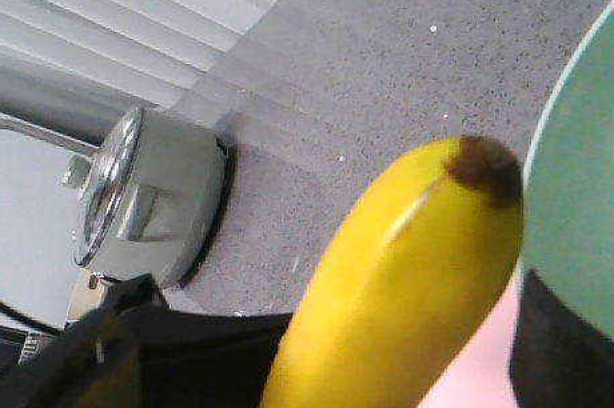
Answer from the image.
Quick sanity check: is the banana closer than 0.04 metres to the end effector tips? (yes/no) yes
